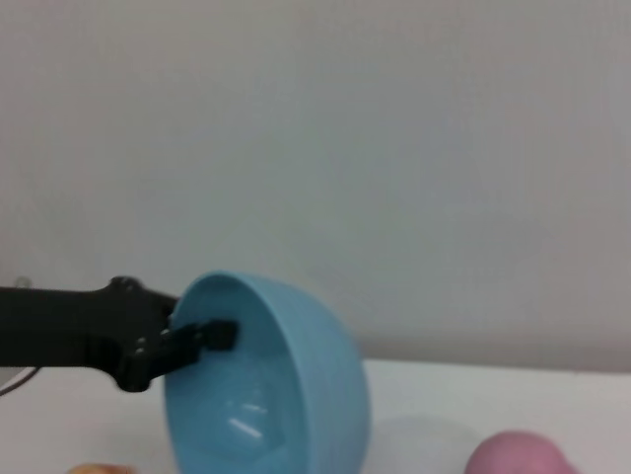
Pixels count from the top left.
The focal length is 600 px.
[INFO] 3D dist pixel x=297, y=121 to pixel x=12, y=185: 39.9 centimeters.
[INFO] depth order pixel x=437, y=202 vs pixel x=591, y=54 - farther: Pixel x=437, y=202.
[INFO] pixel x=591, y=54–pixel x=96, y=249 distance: 55.8 centimeters.
